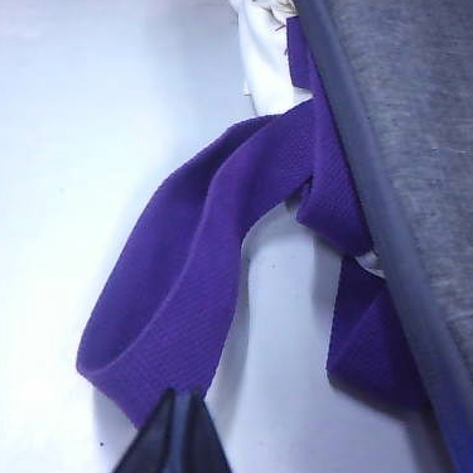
The TCP must translate sideways to align with the grey case seen at (x=468, y=128), by 9.1 centimetres right.
In the pointing direction, the distance still to close between the jaws and the grey case seen at (x=468, y=128) is 12.7 centimetres.
In this image, the depth of the purple strap seen at (x=203, y=268) is roughly 21.5 centimetres.
